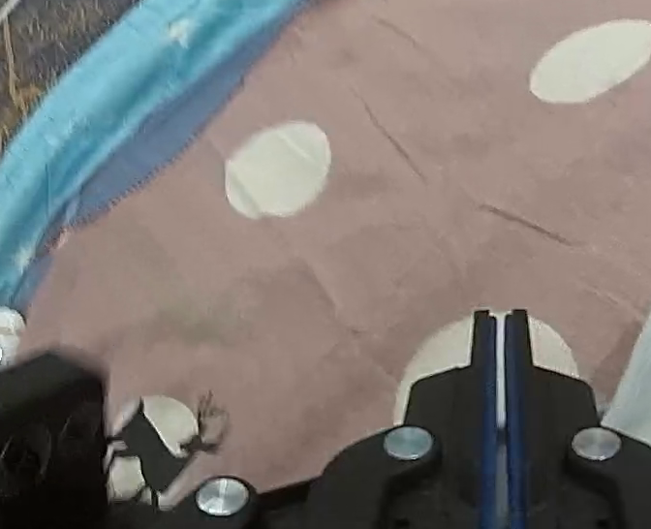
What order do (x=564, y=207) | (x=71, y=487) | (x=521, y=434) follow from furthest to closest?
(x=564, y=207) → (x=71, y=487) → (x=521, y=434)

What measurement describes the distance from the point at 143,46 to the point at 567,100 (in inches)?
12.85

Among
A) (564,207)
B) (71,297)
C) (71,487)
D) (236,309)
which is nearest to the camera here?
(71,487)

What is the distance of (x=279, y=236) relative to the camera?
1.049 ft

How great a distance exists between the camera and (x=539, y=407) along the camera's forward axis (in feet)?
0.292

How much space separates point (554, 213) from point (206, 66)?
0.948 feet

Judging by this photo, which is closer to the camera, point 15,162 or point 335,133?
point 335,133

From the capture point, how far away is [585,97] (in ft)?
0.834

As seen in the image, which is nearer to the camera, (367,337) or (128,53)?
(367,337)

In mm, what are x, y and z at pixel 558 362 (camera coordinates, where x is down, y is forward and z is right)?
(37, 202, 82)

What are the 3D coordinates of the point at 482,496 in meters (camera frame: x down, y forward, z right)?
(0.033, 0.077, 0.020)

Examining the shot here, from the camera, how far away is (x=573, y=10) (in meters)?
0.298

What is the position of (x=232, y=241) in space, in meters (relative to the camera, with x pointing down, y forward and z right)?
(-0.012, 0.336, -0.053)

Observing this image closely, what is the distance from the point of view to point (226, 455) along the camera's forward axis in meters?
0.268

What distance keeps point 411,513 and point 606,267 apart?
16.5 cm

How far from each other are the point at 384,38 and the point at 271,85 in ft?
0.266

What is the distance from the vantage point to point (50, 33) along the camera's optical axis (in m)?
0.525

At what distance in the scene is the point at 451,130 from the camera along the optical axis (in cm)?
29.3

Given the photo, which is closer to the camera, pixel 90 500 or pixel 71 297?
pixel 90 500

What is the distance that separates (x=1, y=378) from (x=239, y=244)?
0.178 metres

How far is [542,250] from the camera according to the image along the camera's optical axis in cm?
22.7

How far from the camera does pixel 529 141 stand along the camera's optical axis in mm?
260

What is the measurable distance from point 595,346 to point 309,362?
12.4cm
